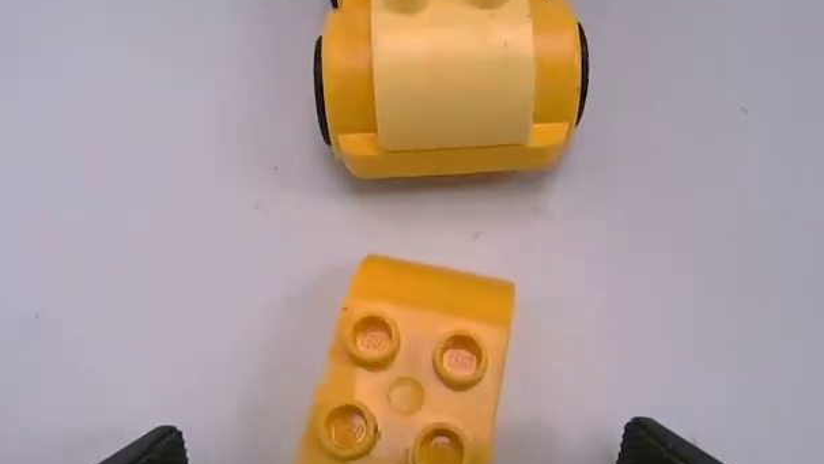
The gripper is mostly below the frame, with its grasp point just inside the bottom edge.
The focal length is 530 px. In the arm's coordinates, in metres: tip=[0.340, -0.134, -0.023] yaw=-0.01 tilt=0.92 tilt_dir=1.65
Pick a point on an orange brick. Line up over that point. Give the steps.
Orange brick: pixel (403, 395)
Spot straight below the gripper: (403, 450)
Error right in the picture: about 0.001 m
Error up in the picture: about 0.009 m
Picture right, in the arm's axes = (cos(yaw), sin(yaw)) = (cos(-0.01), sin(-0.01)) = (1.000, -0.010)
Picture up, in the arm's axes = (-sin(yaw), cos(yaw)) = (0.010, 1.000)
Move = error right * picture right + error up * picture up = 0.001 * (1.000, -0.010) + 0.009 * (0.010, 1.000) = (0.001, 0.009) m
New position = tip + move = (0.340, -0.134) + (0.001, 0.009) = (0.341, -0.125) m
Distance to move = sqrt(0.001^2 + 0.009^2) = 0.009 m
Lined up to begin with (within 0.02 m)? 0.009 < 0.02, so yes
